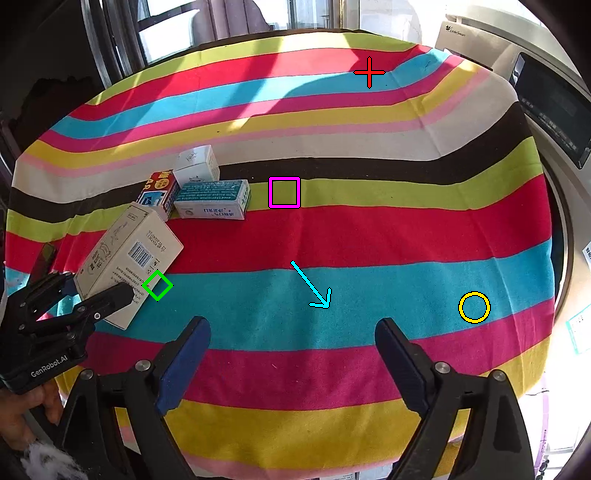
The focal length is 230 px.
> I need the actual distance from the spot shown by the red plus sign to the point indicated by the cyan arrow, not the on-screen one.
Approximately 42.6 cm.
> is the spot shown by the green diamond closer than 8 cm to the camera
No.
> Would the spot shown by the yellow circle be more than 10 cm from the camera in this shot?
Yes.
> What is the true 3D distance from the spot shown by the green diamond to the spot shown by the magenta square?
Approximately 15.4 cm.
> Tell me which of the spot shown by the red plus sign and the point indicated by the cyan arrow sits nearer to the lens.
The point indicated by the cyan arrow.
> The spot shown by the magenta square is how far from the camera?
Approximately 22.8 cm.
